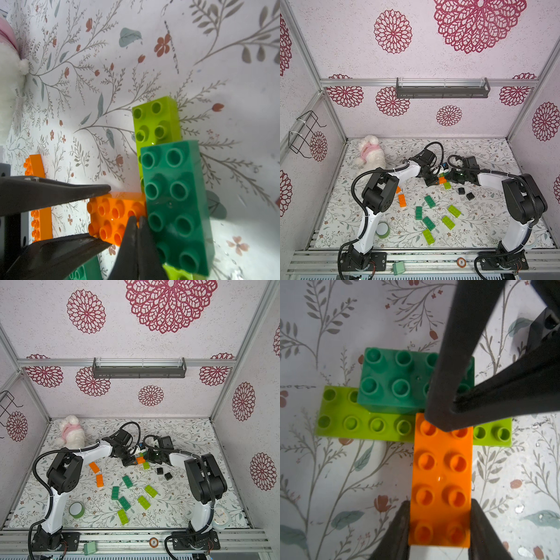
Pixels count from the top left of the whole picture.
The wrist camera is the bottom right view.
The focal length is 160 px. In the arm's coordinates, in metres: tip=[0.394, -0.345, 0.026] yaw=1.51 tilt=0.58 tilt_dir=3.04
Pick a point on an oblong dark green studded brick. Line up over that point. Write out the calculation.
Oblong dark green studded brick: pixel (393, 384)
Going straight down, the gripper lands at: (442, 506)
Error right in the picture: about -0.026 m
Error up in the picture: about 0.067 m
Picture right, in the arm's axes = (cos(yaw), sin(yaw)) = (cos(1.51), sin(1.51)) = (0.061, 0.998)
Picture up, in the arm's axes = (-sin(yaw), cos(yaw)) = (-0.998, 0.061)
Move = error right * picture right + error up * picture up = -0.026 * (0.061, 0.998) + 0.067 * (-0.998, 0.061) = (-0.068, -0.022) m
New position = tip + move = (0.394, -0.345) + (-0.068, -0.022) = (0.326, -0.367) m
Length of the move = sqrt((-0.068)^2 + (-0.022)^2) = 0.071 m
Lined up before moving (within 0.02 m)? 0.071 >= 0.02, so no
